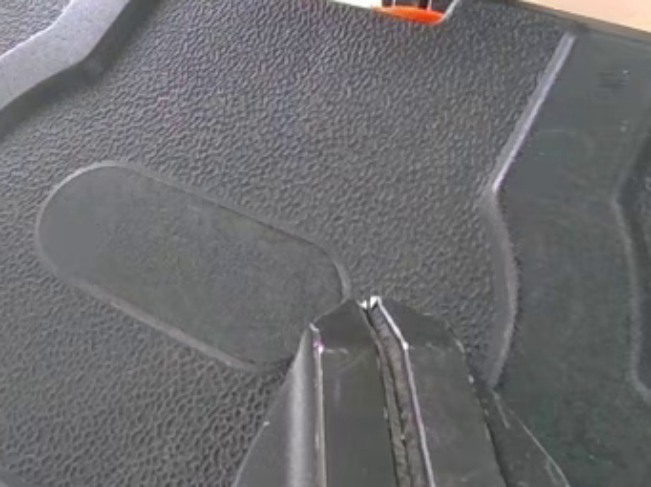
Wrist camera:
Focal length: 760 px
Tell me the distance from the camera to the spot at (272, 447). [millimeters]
70
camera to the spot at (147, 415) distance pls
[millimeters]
111
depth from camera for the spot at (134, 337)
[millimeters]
118
